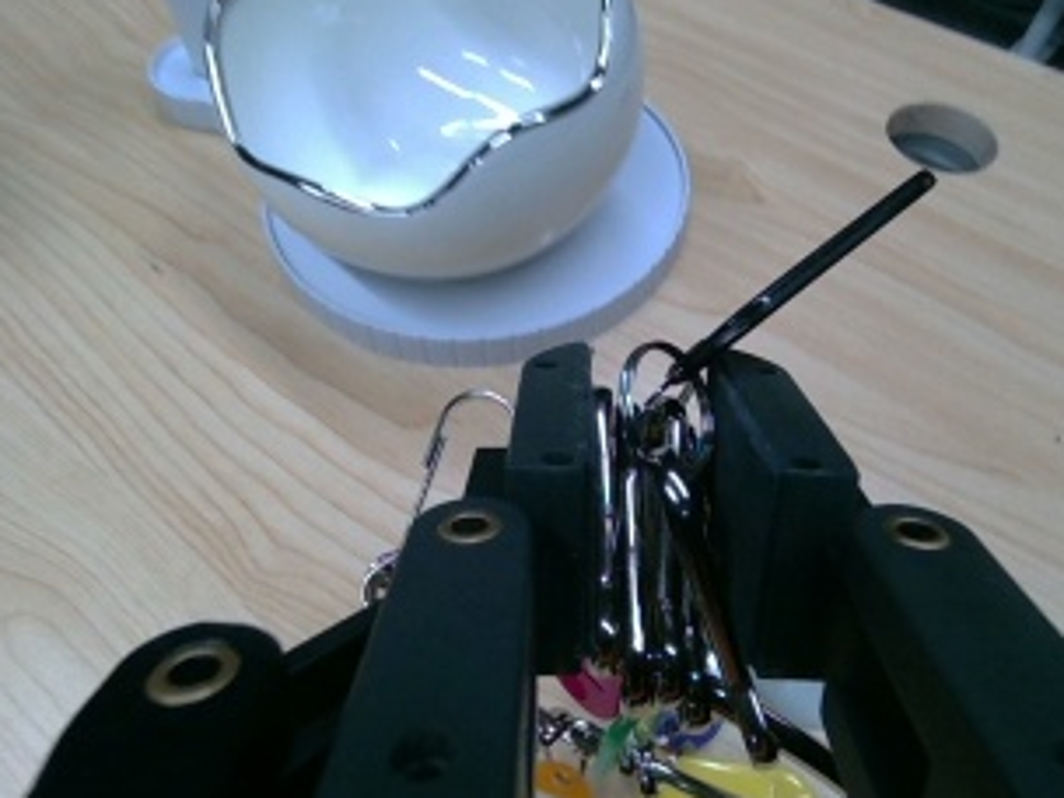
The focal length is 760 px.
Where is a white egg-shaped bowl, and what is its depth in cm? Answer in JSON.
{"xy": [348, 89], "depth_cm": 27.3}
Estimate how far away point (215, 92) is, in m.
0.230
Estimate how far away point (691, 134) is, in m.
0.343
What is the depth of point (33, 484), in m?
0.242
